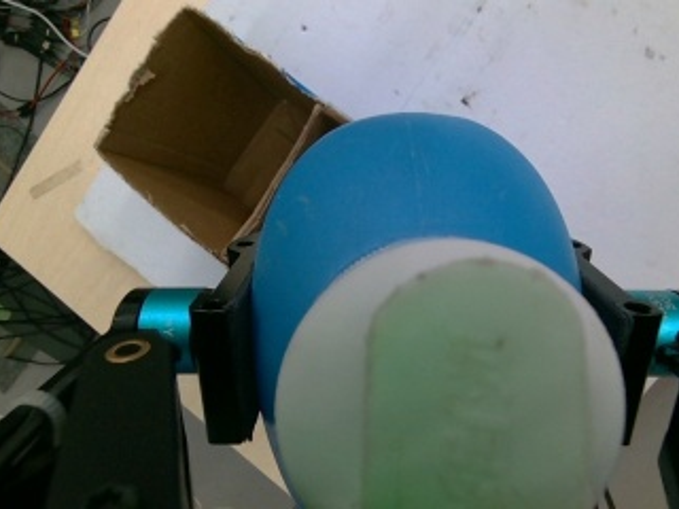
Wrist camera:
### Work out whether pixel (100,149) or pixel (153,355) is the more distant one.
pixel (100,149)

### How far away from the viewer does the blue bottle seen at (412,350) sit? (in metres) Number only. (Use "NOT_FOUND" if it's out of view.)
0.059

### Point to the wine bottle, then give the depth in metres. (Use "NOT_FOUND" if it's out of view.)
NOT_FOUND

